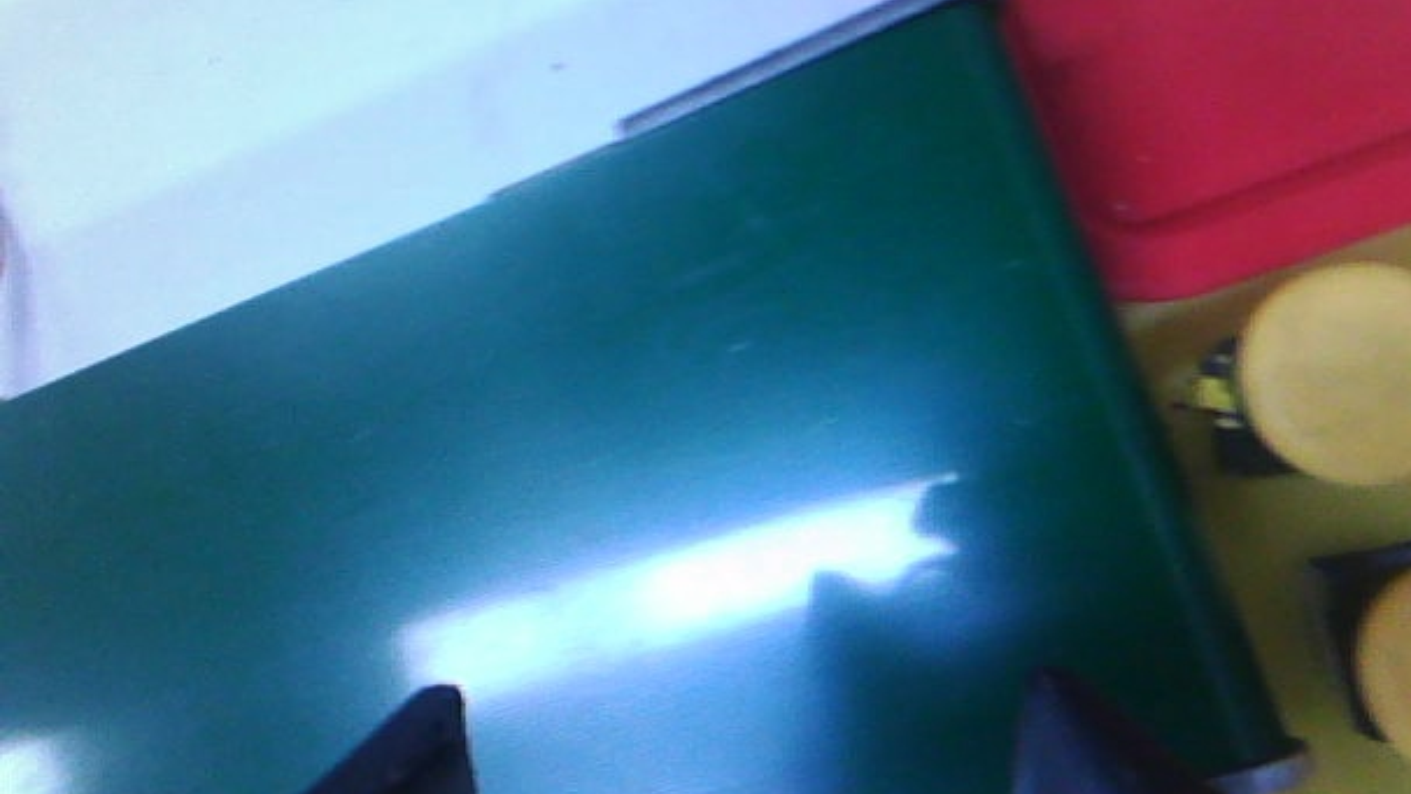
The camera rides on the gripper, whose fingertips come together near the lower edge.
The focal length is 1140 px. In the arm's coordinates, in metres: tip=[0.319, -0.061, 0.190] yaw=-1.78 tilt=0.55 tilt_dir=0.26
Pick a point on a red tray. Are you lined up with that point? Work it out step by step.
Red tray: pixel (1265, 94)
Going straight down, the gripper lands at: (912, 687)
Gap right in the picture ≈ 0.078 m
Gap up in the picture ≈ 0.131 m
Picture right, in the arm's axes = (cos(yaw), sin(yaw)) = (cos(-1.78), sin(-1.78)) = (-0.208, -0.978)
Picture up, in the arm's axes = (-sin(yaw), cos(yaw)) = (0.978, -0.208)
Move = gap right * picture right + gap up * picture up = 0.078 * (-0.208, -0.978) + 0.131 * (0.978, -0.208) = (0.112, -0.104) m
Goal = tip + move = (0.319, -0.061) + (0.112, -0.104) = (0.431, -0.165) m
Length of the move = sqrt(0.112^2 + (-0.104)^2) = 0.153 m
Lined up (within 0.02 m)? 0.153 >= 0.02, so no
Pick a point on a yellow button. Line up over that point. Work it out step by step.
Yellow button: pixel (1358, 362)
Going straight down, the gripper lands at: (912, 687)
Gap right in the picture ≈ 0.077 m
Gap up in the picture ≈ 0.054 m
Picture right, in the arm's axes = (cos(yaw), sin(yaw)) = (cos(-1.78), sin(-1.78)) = (-0.208, -0.978)
Picture up, in the arm's axes = (-sin(yaw), cos(yaw)) = (0.978, -0.208)
Move = gap right * picture right + gap up * picture up = 0.077 * (-0.208, -0.978) + 0.054 * (0.978, -0.208) = (0.037, -0.087) m
Goal = tip + move = (0.319, -0.061) + (0.037, -0.087) = (0.356, -0.148) m
Length of the move = sqrt(0.037^2 + (-0.087)^2) = 0.095 m
Already lined up (within 0.02 m)? 0.095 >= 0.02, so no
